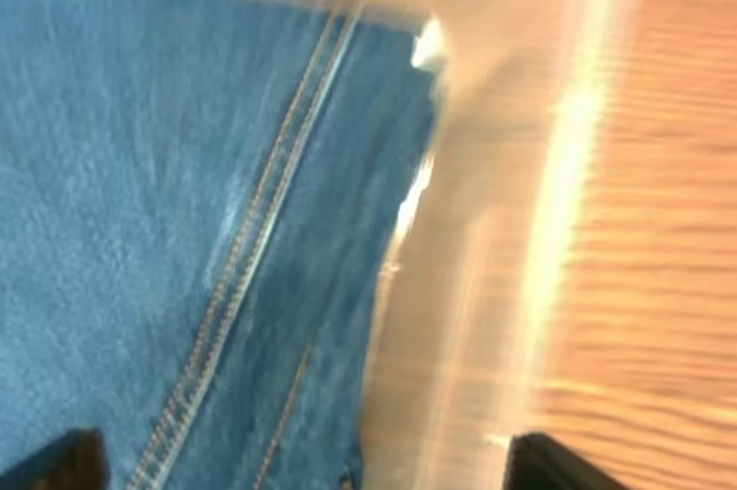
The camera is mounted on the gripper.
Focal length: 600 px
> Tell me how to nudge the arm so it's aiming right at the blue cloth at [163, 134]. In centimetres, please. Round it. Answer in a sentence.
To aim the arm at the blue cloth at [163, 134], jog it 5 cm left and 2 cm up.
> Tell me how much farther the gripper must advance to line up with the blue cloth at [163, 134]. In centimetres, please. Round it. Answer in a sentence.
The gripper's remaining advance to be level with the blue cloth at [163, 134] is 12 cm.
